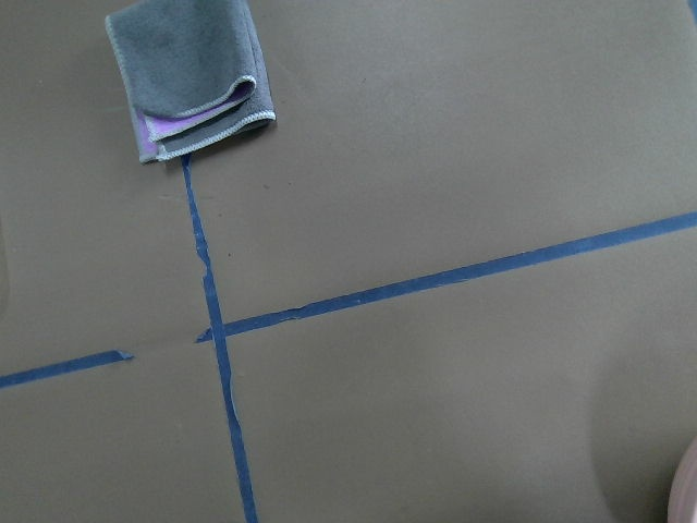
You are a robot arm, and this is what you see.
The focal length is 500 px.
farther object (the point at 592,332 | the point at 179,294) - the point at 179,294
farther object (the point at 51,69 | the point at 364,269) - the point at 51,69
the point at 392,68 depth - 15.5 inches
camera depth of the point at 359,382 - 14.7 inches
